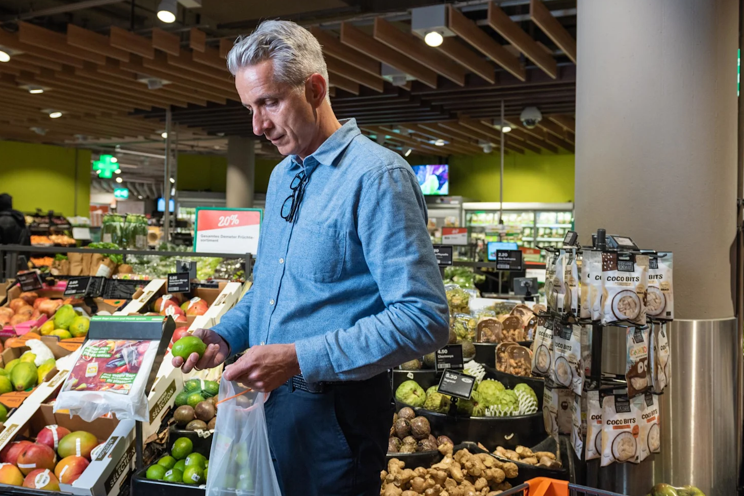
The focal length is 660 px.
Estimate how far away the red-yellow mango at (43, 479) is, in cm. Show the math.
Opposite edges: (24, 478), (59, 481)
Physical size ~ 11.4 cm
Size in pixels = sqrt((59 - 24)**2 + (481 - 478)**2) = 35 px
Distance = focal length * physical size / size in pixels = 660 * 11.4 / 35 = 215.0 cm
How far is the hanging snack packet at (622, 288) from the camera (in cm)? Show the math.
Opposite edges: (627, 252), (627, 321)
Physical size ~ 23.0 cm
Size in pixels = 321 - 252 = 69 px
Distance = focal length * physical size / size in pixels = 660 * 23.0 / 69 = 220.0 cm
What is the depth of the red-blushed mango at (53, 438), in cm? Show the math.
Opposite edges: (36, 440), (69, 430)
Physical size ~ 12.7 cm
Size in pixels = sqrt((69 - 36)**2 + (440 - 430)**2) = 34 px
Distance = focal length * physical size / size in pixels = 660 * 12.7 / 34 = 246.5 cm
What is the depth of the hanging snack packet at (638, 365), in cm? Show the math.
Opposite edges: (636, 326), (638, 394)
Physical size ~ 23.3 cm
Size in pixels = sqrt((638 - 636)**2 + (394 - 326)**2) = 68 px
Distance = focal length * physical size / size in pixels = 660 * 23.3 / 68 = 226.1 cm
